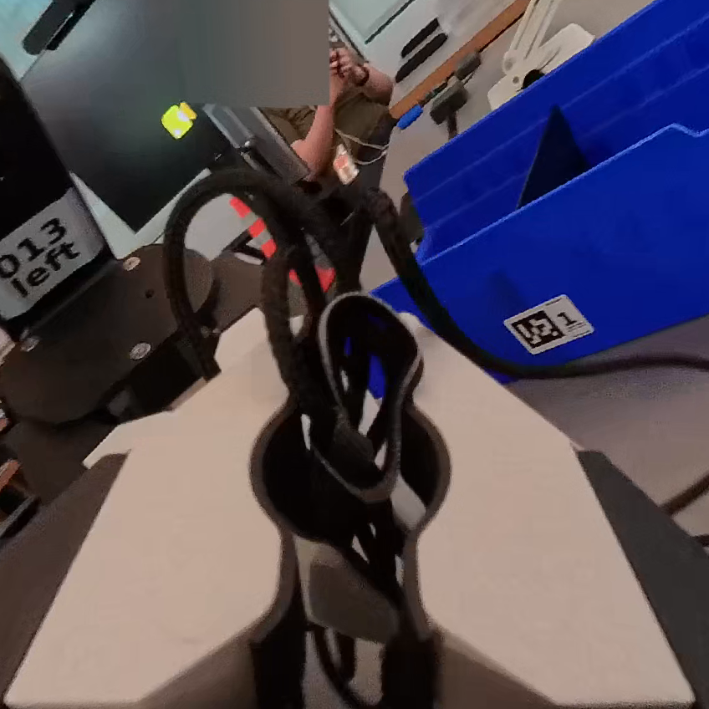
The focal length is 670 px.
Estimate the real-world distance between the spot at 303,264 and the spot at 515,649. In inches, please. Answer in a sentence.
The estimated distance from the spot at 515,649 to the spot at 303,264 is 3 inches.
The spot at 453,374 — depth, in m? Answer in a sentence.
From where the picture was taken, the spot at 453,374 is about 0.11 meters away.
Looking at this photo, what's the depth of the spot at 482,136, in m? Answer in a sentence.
From the lens, the spot at 482,136 is about 0.53 meters away.
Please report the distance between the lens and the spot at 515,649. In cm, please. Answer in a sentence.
Along the camera's viewing axis, the spot at 515,649 is 7 centimeters out.
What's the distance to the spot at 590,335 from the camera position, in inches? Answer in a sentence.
In camera coordinates, the spot at 590,335 has a depth of 15 inches.
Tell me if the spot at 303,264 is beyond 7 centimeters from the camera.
yes
